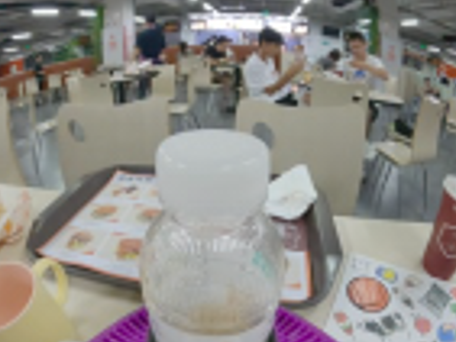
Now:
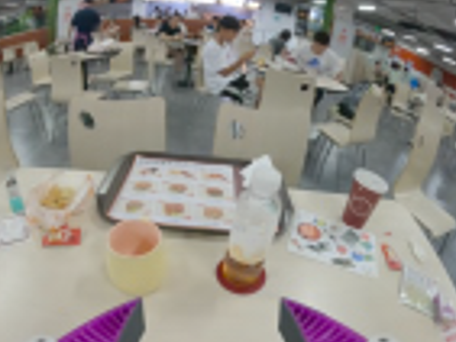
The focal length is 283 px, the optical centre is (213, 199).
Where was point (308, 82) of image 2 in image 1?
[360, 93]
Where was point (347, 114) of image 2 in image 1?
[405, 131]
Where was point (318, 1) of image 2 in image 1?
[363, 21]
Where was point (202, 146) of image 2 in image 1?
hidden
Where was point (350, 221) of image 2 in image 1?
[435, 267]
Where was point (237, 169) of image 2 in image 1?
hidden
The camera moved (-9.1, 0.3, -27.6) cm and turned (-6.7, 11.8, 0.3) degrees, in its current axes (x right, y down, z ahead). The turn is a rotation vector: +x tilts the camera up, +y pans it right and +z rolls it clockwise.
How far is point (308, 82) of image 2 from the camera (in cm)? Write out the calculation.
Same point in image 1: (360, 93)
Lens distortion: too large to triangulate
Estimated depth ≈ 170.8 cm
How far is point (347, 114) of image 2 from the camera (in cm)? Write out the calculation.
Same point in image 1: (405, 131)
Lens distortion: too large to triangulate
Estimated depth ≈ 250.5 cm
